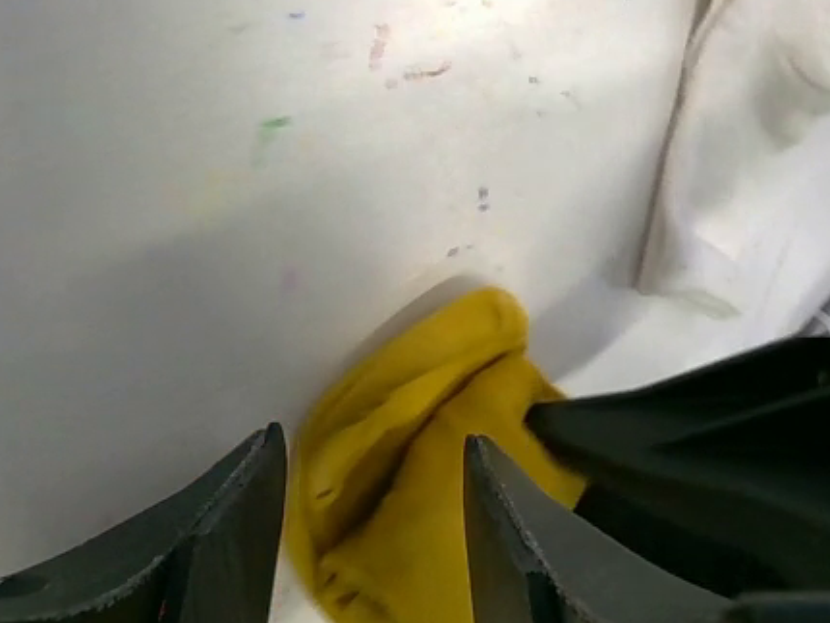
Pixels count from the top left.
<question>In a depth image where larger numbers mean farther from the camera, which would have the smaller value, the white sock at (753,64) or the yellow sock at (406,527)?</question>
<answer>The yellow sock</answer>
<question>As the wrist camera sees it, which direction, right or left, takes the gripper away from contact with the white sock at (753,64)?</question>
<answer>Left</answer>
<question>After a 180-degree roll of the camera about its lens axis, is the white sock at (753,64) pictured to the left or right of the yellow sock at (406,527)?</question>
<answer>Left</answer>
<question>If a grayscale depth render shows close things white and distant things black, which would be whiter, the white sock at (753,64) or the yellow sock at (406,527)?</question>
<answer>The yellow sock</answer>
